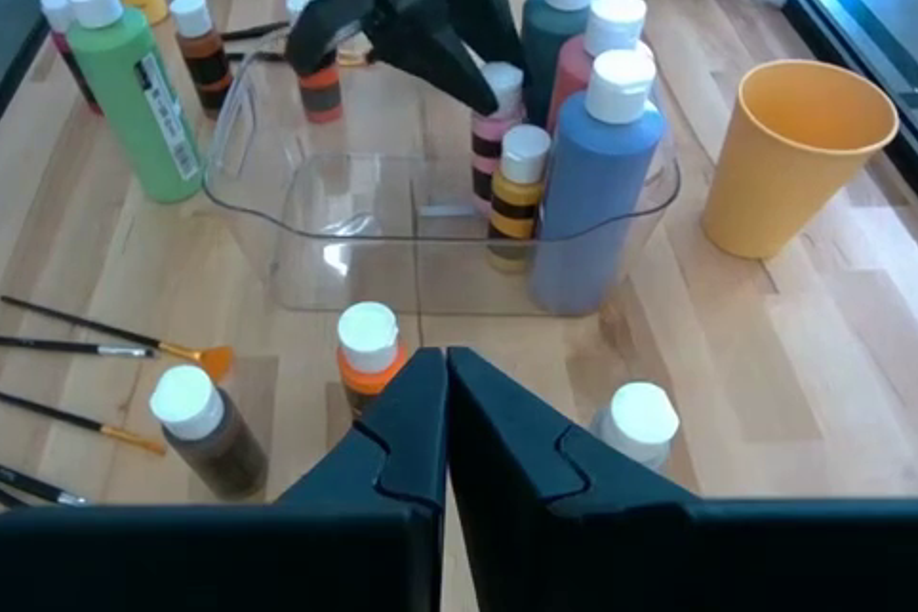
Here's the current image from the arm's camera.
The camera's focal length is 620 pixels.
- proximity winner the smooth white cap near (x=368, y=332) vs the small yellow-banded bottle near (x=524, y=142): the smooth white cap
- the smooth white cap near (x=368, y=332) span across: 2.6 centimetres
